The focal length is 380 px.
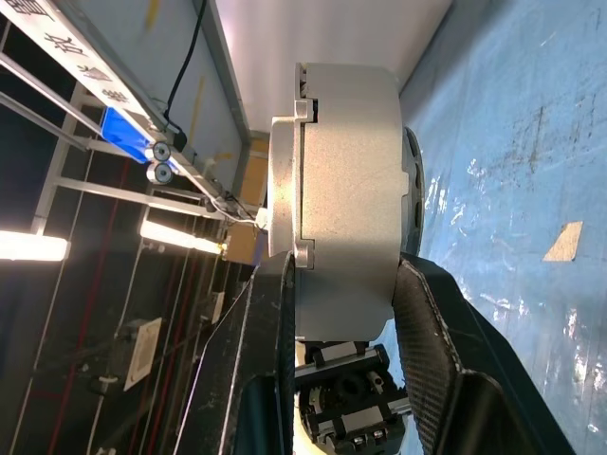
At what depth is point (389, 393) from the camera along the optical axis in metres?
0.179

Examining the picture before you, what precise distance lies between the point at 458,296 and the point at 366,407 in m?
0.122

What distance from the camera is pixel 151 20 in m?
0.478

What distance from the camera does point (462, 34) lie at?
1.754 ft

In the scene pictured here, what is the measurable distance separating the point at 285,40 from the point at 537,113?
0.581 m

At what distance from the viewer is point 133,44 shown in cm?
44.2

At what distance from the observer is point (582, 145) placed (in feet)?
0.798

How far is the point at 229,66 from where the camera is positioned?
833 millimetres

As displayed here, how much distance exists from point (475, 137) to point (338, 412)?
1.154 feet

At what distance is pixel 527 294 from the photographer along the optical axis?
0.857 ft

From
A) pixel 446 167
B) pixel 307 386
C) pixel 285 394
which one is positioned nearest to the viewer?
pixel 285 394

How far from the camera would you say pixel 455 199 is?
42.8cm

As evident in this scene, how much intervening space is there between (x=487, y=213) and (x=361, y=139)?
298 millimetres

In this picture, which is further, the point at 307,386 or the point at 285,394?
the point at 307,386

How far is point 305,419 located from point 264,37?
761mm

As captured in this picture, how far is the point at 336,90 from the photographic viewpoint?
0.100m

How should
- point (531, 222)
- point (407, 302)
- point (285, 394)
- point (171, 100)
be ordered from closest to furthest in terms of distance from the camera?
point (285, 394)
point (407, 302)
point (531, 222)
point (171, 100)

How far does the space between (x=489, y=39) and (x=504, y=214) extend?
0.811 ft

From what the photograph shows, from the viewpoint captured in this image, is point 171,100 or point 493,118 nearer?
point 493,118

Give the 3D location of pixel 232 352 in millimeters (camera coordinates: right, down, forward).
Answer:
(-11, 21, 64)

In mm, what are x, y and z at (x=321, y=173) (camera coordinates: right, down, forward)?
(5, -14, 92)

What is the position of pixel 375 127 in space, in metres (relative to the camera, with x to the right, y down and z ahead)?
(0.019, -0.026, 0.094)

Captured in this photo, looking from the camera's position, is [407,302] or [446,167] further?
[446,167]
